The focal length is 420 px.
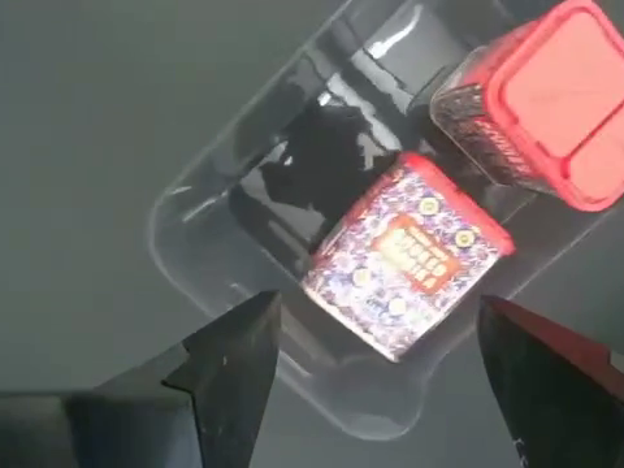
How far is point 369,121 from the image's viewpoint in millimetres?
223

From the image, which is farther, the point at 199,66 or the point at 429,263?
the point at 199,66

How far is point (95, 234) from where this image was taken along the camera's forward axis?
0.794ft

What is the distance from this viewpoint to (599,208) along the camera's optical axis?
14.3cm

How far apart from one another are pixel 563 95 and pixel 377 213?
85mm

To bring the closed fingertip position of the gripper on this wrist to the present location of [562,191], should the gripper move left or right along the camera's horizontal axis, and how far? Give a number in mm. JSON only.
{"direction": "right", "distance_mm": 70}

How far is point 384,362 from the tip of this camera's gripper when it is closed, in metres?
0.164

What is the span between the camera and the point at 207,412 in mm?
61

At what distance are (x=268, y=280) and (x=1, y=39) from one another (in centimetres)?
17.9

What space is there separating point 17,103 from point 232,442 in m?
0.229

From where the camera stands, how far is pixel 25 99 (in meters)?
0.225

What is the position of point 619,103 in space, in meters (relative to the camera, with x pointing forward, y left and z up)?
(0.134, -0.104, 0.044)

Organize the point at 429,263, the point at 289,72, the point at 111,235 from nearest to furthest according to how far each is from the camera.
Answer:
the point at 429,263 < the point at 289,72 < the point at 111,235

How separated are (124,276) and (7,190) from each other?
0.074 meters

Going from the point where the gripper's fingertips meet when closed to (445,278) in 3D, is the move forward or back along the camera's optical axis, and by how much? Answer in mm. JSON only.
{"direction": "forward", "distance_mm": 81}

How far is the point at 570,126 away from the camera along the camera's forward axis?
0.450ft

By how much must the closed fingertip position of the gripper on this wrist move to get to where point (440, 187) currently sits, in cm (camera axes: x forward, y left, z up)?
(7.4, -3.7, 3.9)

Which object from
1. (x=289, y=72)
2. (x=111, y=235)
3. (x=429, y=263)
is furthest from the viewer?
(x=111, y=235)

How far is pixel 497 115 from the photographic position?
138 mm

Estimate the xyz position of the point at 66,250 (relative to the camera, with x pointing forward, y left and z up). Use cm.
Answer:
(24.5, 13.6, -0.9)

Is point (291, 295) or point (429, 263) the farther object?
point (291, 295)

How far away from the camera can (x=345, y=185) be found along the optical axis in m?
0.231

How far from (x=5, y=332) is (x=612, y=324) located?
1.201ft

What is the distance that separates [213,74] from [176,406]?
19.8cm

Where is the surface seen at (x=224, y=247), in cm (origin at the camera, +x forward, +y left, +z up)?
(24.2, 4.9, -0.8)

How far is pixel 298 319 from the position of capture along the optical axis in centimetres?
25.2

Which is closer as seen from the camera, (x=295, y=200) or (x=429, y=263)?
(x=429, y=263)
